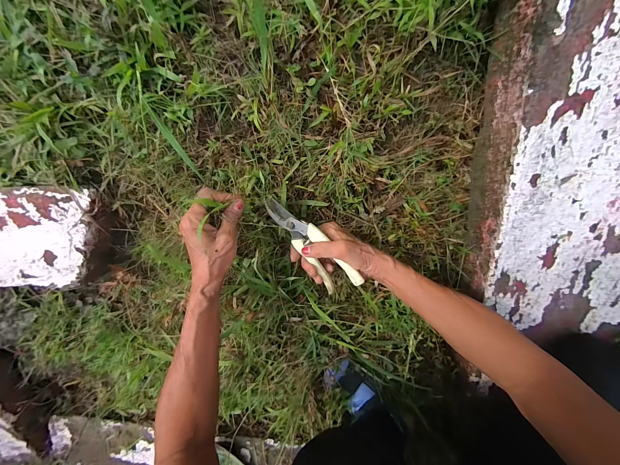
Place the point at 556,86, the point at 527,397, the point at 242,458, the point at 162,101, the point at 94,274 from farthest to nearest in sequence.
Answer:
the point at 242,458 > the point at 94,274 > the point at 162,101 > the point at 527,397 > the point at 556,86

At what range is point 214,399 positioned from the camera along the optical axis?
0.311 metres

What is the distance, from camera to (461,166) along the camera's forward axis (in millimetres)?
356

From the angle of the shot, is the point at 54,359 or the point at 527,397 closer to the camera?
the point at 527,397

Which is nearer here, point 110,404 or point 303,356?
point 303,356

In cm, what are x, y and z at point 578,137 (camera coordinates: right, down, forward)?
(25.9, -9.2, 25.6)

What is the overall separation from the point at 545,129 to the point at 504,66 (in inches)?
2.92

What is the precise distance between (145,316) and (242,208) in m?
0.321

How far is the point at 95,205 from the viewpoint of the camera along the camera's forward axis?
35.0 cm

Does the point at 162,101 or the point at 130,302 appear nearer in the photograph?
the point at 162,101

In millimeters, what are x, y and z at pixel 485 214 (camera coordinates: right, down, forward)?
(219, -22, 330)

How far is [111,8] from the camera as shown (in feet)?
0.932

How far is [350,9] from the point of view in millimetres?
286

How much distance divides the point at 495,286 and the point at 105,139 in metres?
0.538

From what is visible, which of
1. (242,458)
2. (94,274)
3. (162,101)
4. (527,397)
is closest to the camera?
(527,397)

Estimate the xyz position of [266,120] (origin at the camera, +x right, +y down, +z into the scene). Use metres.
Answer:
(-0.057, -0.145, 0.343)

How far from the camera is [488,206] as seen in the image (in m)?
0.322

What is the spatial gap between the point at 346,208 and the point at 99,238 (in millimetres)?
355

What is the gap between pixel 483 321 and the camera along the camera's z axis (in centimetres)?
29.6

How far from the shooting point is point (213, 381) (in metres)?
0.312

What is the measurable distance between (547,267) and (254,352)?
0.457 metres

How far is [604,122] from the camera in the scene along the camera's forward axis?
0.251 meters

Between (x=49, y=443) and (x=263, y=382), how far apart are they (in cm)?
53.8
